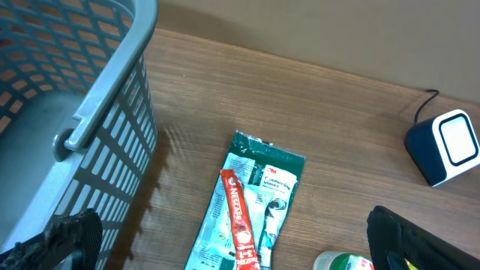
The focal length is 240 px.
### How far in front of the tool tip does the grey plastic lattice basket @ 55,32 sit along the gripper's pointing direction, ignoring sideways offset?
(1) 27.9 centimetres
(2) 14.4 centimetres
1

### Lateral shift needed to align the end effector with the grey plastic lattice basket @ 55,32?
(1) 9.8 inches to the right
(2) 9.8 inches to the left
2

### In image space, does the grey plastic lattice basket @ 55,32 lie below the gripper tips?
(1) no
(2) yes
1

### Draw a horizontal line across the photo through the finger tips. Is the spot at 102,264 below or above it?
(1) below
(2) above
1

